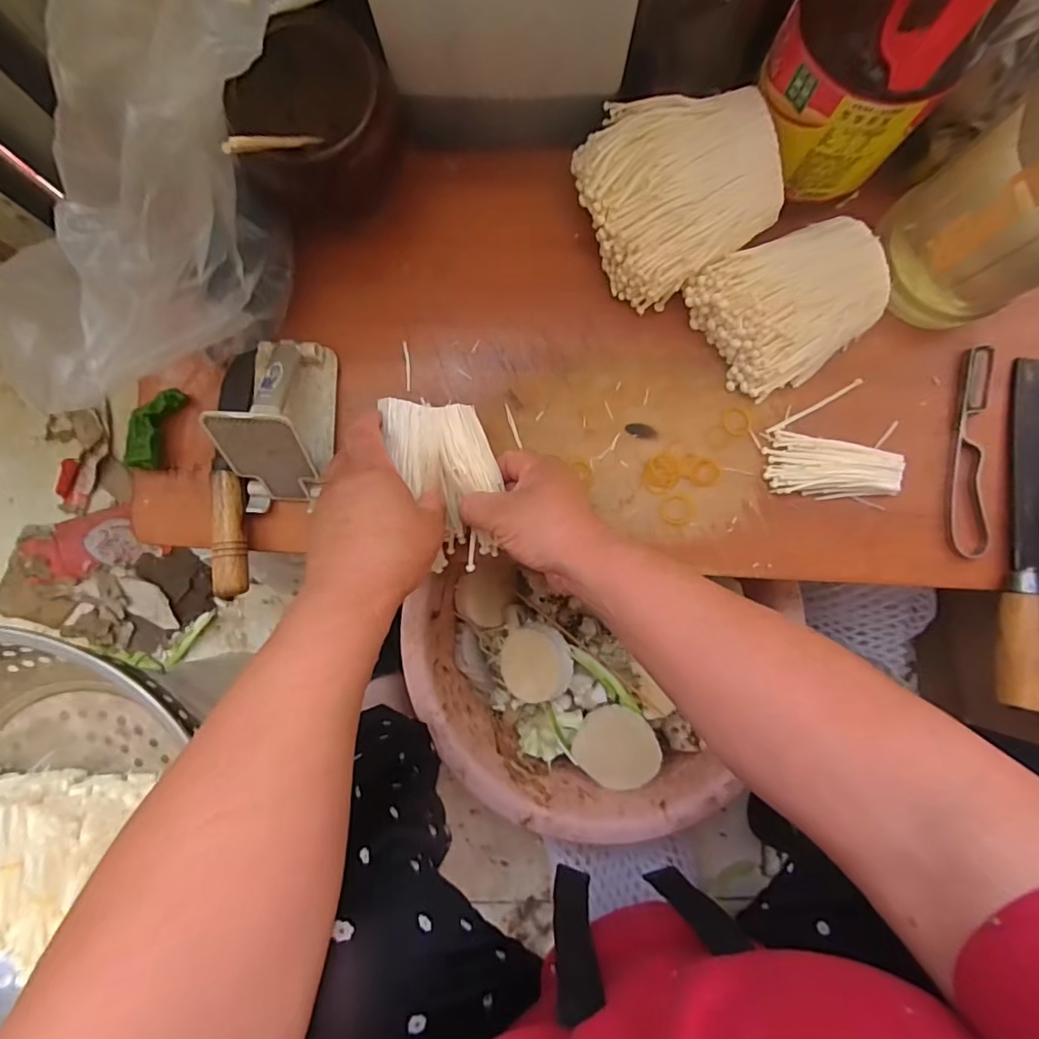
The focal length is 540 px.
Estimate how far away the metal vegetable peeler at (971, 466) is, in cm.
42.4
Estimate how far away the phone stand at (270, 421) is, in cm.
39.9
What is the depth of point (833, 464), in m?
0.41
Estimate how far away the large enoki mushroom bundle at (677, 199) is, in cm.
39.9
